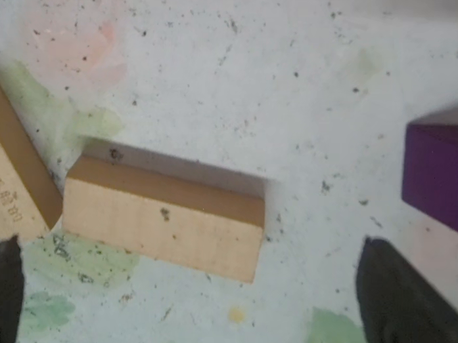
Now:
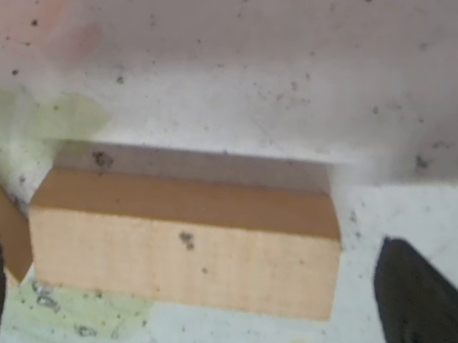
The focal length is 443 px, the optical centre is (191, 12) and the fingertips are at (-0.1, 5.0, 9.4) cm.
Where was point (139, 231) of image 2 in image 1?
[135, 204]
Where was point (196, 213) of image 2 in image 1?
[174, 198]
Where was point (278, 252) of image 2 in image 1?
[222, 230]
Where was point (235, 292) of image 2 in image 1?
[192, 255]
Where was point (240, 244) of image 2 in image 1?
[198, 221]
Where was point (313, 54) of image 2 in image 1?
[260, 104]
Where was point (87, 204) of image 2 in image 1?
[103, 182]
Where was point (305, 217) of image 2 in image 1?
[244, 211]
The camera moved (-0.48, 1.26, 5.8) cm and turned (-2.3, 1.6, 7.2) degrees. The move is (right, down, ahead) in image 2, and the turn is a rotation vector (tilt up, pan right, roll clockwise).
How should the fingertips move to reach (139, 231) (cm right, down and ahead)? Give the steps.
Same point in image 1: (135, 204)
Lens distortion: small, but non-square pixels can throw off triangulation
Depth by eye ≈ 10.6 cm
Right of the camera ≈ -1.2 cm
Down from the camera ≈ 4.9 cm
From the fingertips = (right, down, depth) − fingertips = (-1.2, 4.9, 10.6) − (-0.1, 5.0, 9.4) = (-1.1, -0.1, 1.2) cm
Would the fingertips close on that exact spot? maybe
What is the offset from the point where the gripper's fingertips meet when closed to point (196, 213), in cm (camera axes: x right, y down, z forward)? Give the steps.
Same point in image 1: (174, 198)
Lens distortion: small, but non-square pixels can throw off triangulation
Depth by eye ≈ 10.7 cm
Right of the camera ≈ 0.1 cm
Down from the camera ≈ 4.5 cm
From the fingertips = (right, down, depth) − fingertips = (0.1, 4.5, 10.7) − (-0.1, 5.0, 9.4) = (0.2, -0.5, 1.3) cm
Would the fingertips close on that exact spot? maybe
